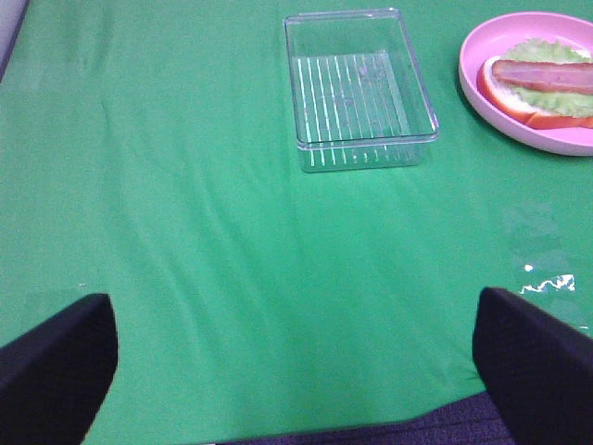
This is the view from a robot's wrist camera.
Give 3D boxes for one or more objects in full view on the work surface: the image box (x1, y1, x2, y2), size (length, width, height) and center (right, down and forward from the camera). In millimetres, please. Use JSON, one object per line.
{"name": "clear plastic container", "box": [284, 8, 438, 172], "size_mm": [194, 132, 48], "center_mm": [61, -145, 486]}

